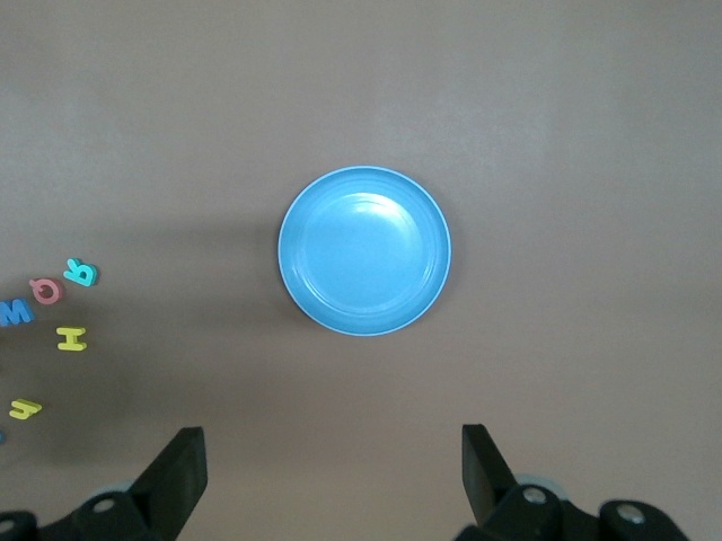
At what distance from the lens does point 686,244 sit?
1.680 ft

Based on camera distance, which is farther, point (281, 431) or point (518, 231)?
point (281, 431)

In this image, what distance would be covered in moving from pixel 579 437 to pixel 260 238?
1.572 ft

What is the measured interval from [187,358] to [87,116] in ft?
1.023

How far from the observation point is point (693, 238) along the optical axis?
510mm

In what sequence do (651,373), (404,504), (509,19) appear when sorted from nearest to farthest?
(509,19) < (651,373) < (404,504)

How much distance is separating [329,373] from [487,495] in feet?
1.465

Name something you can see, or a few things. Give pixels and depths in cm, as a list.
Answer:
- blue plate [364,251]: 51.7 cm

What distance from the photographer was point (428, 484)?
579mm

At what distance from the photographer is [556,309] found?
1.738 ft

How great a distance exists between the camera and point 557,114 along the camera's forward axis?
19.27 inches

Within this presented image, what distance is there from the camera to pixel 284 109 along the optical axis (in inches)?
19.52

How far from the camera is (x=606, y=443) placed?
0.562 metres

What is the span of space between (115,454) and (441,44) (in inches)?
26.04

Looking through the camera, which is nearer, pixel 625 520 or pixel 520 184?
pixel 625 520

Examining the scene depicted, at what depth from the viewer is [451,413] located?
1.832 feet

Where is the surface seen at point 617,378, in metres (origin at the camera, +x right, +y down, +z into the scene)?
(0.320, 0.133, 0.545)

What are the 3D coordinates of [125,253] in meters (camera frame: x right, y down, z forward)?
(-0.291, -0.024, 0.531)
